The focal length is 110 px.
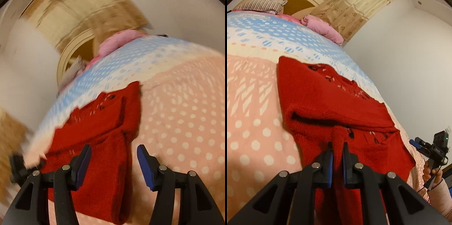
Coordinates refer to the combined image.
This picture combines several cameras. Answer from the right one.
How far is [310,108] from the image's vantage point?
0.414 ft

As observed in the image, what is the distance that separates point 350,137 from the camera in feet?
0.551

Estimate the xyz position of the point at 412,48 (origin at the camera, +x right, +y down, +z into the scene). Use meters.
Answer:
(1.207, -1.072, 1.224)

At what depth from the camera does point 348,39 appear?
1.573m

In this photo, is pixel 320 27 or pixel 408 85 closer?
pixel 320 27

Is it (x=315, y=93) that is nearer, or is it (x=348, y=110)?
(x=315, y=93)

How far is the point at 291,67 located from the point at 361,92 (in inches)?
10.78

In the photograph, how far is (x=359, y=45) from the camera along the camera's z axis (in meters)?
1.836

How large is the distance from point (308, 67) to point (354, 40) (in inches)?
75.42

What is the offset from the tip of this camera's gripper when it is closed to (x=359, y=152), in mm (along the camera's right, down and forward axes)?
(34, 21, 33)

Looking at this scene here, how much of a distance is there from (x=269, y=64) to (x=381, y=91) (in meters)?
1.707

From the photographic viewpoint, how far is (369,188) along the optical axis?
5.3cm

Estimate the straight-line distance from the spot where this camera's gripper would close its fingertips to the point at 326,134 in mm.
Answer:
21

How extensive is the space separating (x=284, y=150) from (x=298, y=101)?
65 millimetres

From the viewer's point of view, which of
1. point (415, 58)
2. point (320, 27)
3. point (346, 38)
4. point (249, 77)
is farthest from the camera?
point (346, 38)

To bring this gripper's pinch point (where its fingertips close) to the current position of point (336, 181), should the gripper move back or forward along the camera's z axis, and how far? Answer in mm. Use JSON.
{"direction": "back", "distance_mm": 40}

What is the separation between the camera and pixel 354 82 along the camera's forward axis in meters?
0.390

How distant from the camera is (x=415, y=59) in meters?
1.208

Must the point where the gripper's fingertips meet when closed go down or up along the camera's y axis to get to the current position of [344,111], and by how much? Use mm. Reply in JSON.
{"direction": "up", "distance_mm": 43}

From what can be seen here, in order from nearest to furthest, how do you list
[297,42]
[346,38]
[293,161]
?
1. [293,161]
2. [297,42]
3. [346,38]

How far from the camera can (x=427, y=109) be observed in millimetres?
1083

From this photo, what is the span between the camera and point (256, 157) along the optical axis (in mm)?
67

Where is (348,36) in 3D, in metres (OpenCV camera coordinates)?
(0.171, -1.345, 1.525)

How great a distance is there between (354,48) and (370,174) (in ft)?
7.192

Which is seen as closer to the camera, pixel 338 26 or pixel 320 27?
pixel 320 27

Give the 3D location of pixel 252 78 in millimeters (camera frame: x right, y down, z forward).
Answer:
(-133, -54, 117)

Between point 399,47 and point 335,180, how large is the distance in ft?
6.818
